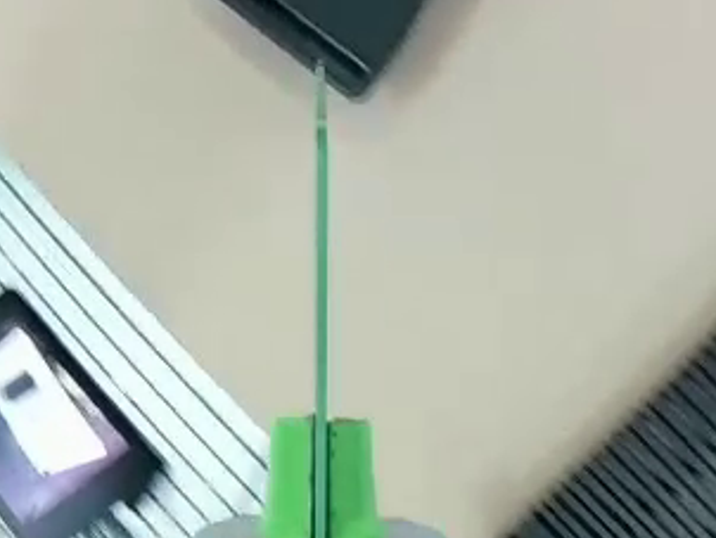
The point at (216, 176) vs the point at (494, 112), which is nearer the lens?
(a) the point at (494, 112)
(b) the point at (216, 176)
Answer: (a) the point at (494, 112)
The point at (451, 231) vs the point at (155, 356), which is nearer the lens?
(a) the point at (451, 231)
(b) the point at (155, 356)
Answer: (a) the point at (451, 231)
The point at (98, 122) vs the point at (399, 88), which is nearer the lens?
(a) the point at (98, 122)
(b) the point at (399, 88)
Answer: (b) the point at (399, 88)
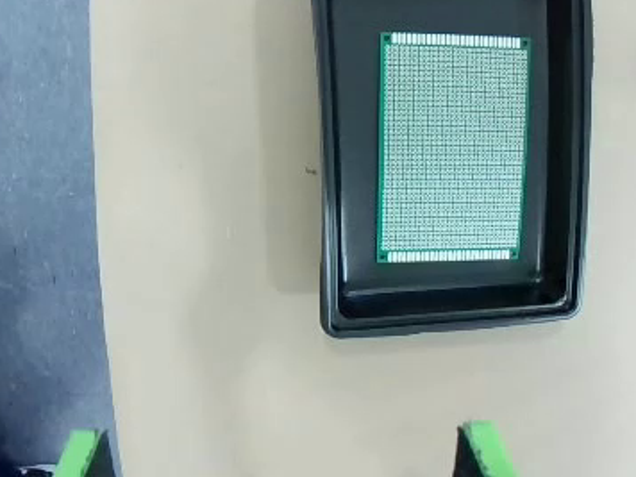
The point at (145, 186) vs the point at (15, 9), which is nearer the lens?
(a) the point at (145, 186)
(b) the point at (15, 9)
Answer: (a) the point at (145, 186)
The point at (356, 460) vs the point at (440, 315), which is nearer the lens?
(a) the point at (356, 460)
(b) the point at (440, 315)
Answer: (b) the point at (440, 315)
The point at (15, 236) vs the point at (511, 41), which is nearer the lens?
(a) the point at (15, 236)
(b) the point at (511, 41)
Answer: (b) the point at (511, 41)
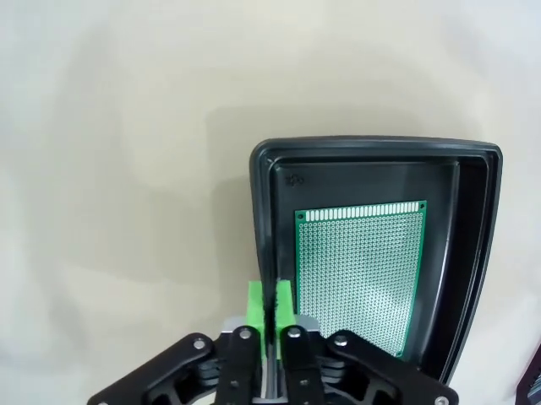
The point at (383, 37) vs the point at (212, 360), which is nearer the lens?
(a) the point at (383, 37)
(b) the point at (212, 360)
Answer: (b) the point at (212, 360)
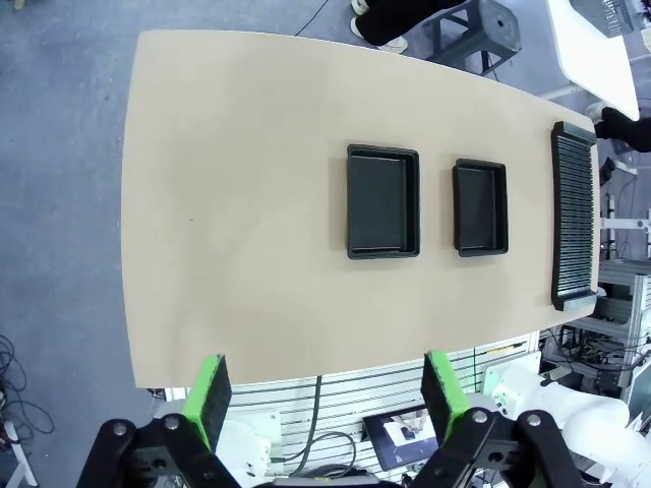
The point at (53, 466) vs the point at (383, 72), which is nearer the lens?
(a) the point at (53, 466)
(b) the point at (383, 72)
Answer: (b) the point at (383, 72)
